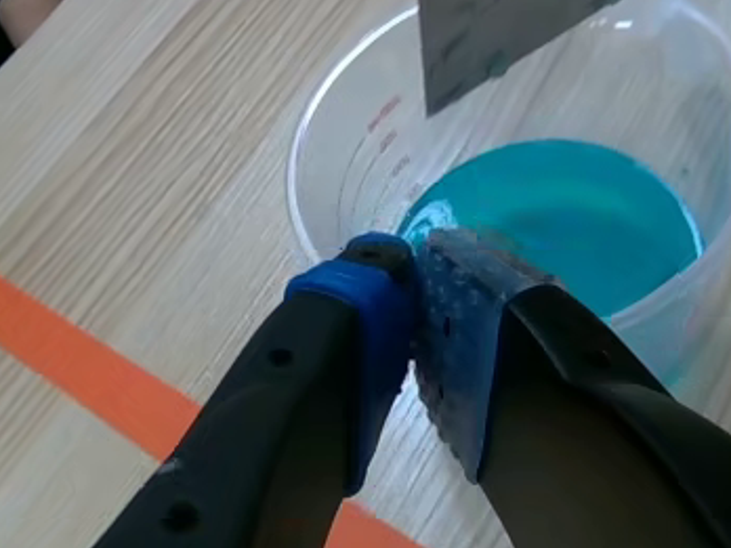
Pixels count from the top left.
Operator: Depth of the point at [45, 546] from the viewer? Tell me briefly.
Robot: The point at [45, 546] appears at a camera distance of 24.5 centimeters.
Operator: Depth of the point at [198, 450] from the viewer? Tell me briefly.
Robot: The point at [198, 450] appears at a camera distance of 7.3 centimeters.
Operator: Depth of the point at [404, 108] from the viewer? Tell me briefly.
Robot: The point at [404, 108] appears at a camera distance of 20.4 centimeters.
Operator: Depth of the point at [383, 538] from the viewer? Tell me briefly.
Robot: The point at [383, 538] appears at a camera distance of 22.0 centimeters.
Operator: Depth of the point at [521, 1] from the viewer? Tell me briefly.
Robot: The point at [521, 1] appears at a camera distance of 12.6 centimeters.
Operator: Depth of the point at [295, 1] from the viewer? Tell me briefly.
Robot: The point at [295, 1] appears at a camera distance of 33.7 centimeters.
